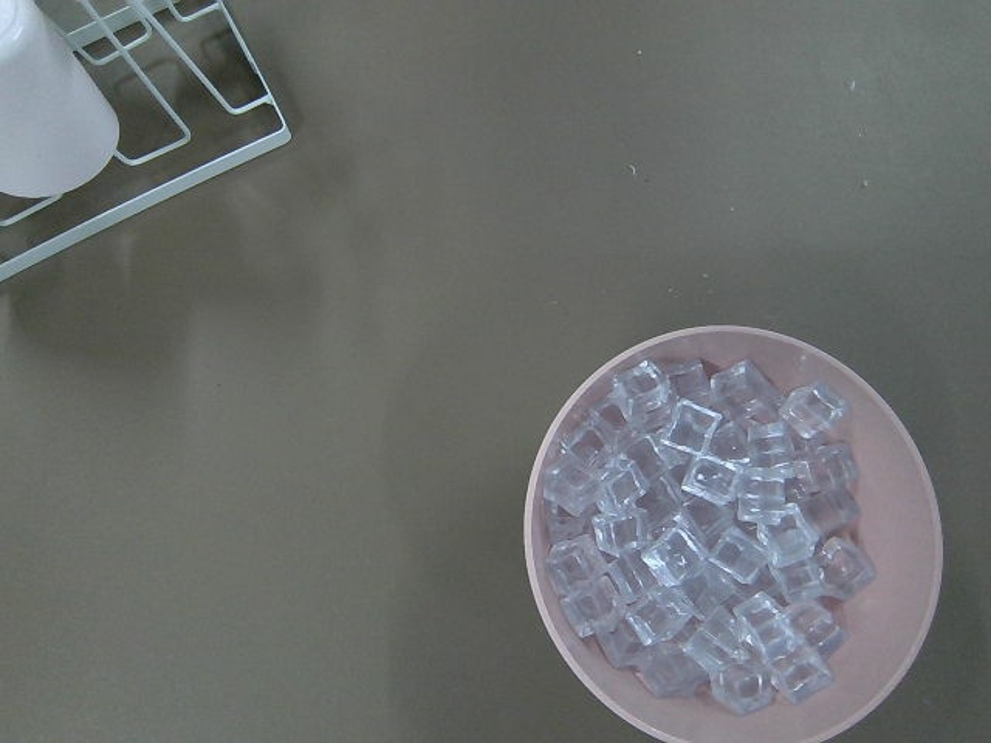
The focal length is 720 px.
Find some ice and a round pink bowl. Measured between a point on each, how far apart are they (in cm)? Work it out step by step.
Ice: pixel (813, 409), depth ~ 37.3 cm
Round pink bowl: pixel (886, 619), depth ~ 35.4 cm
Gap across the image ~ 10.6 cm
Depth gap = 37.3 - 35.4 = 1.9 cm
Distance = sqrt(gap across the image**2 + depth gap**2) = sqrt(10.6**2 + 1.9**2) = 10.8 cm
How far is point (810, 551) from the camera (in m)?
0.370
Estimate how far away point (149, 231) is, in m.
0.458
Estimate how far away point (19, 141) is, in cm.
34.0
